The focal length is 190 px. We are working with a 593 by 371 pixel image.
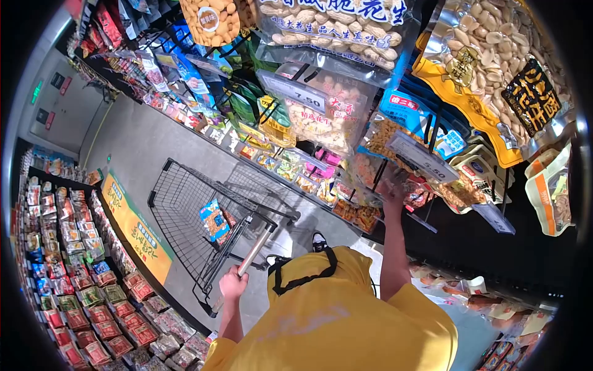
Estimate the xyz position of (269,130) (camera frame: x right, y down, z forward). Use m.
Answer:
(-0.100, -0.202, 0.737)

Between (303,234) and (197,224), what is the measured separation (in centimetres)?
77.0

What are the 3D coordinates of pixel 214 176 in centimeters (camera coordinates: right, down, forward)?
(-68.8, -5.0, 155.4)

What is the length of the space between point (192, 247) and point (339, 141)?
2.962 feet

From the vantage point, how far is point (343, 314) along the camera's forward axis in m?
0.248

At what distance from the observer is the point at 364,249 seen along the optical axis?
129.2 cm

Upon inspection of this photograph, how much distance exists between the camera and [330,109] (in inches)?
12.94

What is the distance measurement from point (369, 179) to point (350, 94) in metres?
0.357

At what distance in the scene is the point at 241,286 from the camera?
0.532 m

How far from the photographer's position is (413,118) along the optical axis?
260mm

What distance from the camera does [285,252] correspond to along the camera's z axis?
4.586 feet

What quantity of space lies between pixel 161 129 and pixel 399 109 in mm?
2292

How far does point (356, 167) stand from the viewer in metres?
0.636

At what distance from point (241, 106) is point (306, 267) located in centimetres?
59.8

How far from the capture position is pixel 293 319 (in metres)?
0.268

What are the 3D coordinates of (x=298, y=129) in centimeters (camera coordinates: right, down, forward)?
(1.1, -12.5, 44.0)

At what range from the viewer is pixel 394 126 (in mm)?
302
